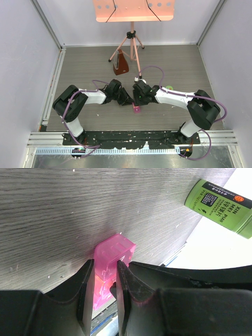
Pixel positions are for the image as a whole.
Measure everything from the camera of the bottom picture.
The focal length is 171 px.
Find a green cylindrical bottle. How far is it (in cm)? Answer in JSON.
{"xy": [228, 205], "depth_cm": 24.2}
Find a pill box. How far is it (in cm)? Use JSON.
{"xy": [115, 246], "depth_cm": 14.8}
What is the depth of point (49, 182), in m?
0.081
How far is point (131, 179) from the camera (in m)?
0.130
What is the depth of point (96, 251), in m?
0.145
